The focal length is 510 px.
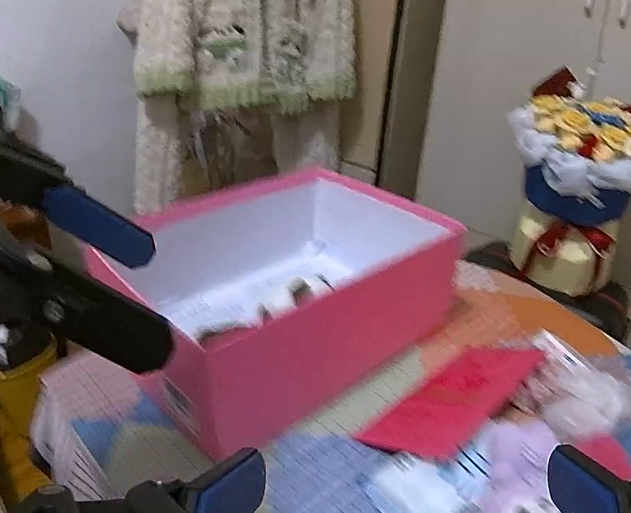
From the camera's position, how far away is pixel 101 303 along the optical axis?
0.137 m

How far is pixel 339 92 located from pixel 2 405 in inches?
46.00

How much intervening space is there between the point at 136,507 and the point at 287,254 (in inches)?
21.18

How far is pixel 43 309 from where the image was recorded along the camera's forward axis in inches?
4.94

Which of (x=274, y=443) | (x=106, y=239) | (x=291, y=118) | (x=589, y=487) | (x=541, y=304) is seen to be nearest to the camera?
(x=589, y=487)

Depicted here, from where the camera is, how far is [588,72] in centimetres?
84.3

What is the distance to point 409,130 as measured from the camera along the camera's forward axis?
4.621 ft

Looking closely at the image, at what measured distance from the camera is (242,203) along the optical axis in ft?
1.759

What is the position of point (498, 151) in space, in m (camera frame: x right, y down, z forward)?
(0.392, -0.241, 1.067)

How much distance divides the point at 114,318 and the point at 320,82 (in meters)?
1.196

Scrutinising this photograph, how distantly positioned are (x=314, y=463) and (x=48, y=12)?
1.565 metres

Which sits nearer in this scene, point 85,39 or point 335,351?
point 335,351

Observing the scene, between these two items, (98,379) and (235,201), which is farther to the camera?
(235,201)

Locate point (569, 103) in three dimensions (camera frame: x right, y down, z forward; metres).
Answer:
(0.416, -0.277, 0.773)

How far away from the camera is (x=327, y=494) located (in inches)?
13.03

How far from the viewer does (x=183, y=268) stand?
51.0 cm

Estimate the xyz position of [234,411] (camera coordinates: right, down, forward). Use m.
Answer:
(-0.056, 0.101, 0.330)

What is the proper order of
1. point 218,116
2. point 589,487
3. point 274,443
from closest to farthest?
point 589,487 < point 274,443 < point 218,116

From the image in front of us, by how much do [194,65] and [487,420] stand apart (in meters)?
0.965

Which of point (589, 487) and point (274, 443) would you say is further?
point (274, 443)

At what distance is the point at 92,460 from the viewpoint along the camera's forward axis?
1.123 feet

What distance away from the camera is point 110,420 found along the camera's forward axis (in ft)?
1.259

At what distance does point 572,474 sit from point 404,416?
0.977 feet
